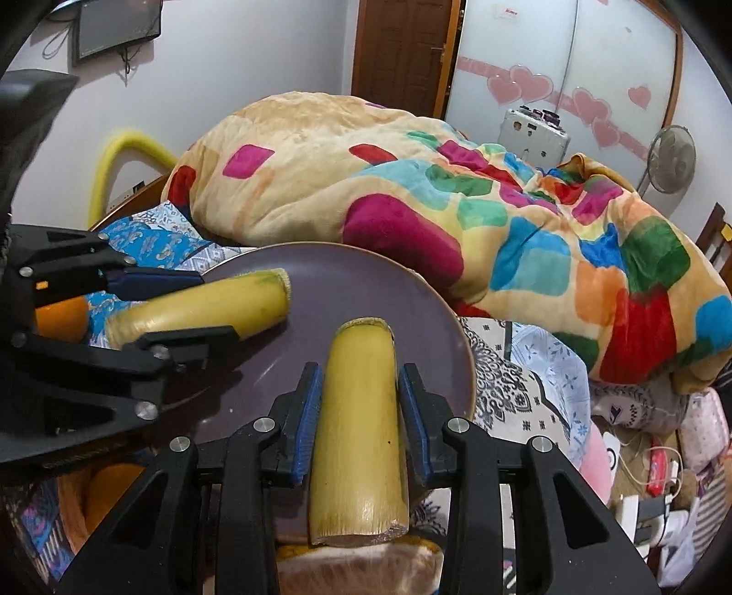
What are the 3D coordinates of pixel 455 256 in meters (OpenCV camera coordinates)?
(0.113, -0.054, 0.312)

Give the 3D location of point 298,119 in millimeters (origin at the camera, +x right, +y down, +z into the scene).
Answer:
(-130, -408, 523)

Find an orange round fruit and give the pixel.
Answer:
(61, 316)

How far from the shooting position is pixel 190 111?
96.9 centimetres

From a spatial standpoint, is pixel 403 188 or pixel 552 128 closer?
pixel 403 188

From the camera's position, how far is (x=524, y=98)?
113.7 cm

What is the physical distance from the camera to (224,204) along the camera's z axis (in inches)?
16.48

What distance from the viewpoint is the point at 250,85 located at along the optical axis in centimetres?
121.6

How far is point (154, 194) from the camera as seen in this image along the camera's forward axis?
1.732ft

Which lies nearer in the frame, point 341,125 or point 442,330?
point 442,330

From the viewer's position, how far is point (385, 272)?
199 mm

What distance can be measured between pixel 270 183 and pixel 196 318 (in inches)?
13.55

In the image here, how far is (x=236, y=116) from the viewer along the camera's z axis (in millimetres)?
527

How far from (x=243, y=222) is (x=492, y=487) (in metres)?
0.43

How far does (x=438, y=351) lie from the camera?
159 millimetres

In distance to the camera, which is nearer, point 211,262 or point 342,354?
point 342,354

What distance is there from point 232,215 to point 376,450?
42.1 cm

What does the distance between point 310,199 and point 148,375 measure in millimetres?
326
